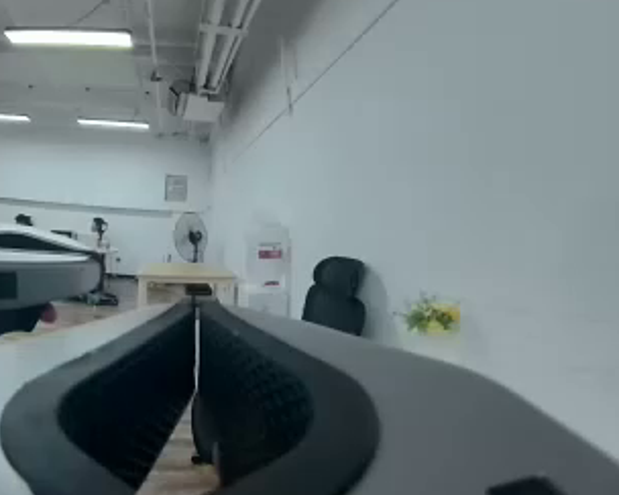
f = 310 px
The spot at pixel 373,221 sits 134.8 cm from the camera.
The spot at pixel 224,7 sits 166.6 cm from the camera.
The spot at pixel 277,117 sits 227.2 cm from the camera.
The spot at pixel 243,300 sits 219.0 cm from the camera.
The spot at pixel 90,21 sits 216.6 cm from the camera.
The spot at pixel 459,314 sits 93.5 cm from the camera.
